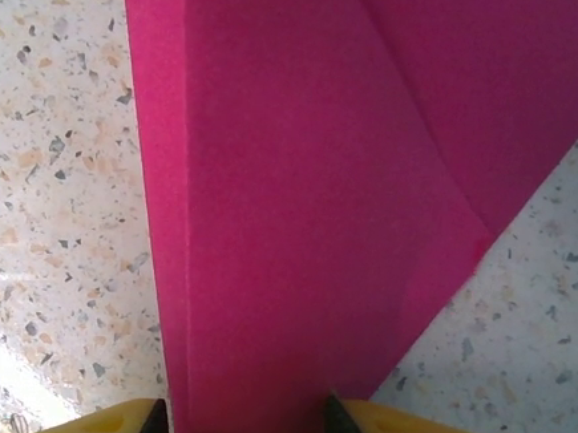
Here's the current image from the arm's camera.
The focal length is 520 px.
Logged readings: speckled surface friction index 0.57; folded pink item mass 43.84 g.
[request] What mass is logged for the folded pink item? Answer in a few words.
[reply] 43.84 g
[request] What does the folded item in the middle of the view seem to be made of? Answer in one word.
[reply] Paper
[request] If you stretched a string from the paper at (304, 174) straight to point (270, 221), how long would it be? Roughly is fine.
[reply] about 11 millimetres
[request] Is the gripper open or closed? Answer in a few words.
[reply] It is open.
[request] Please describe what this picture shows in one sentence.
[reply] A folded, deep pink sheet lies on a pale speckled surface, with the yellow and black tips of a gripper at the bottom edge.
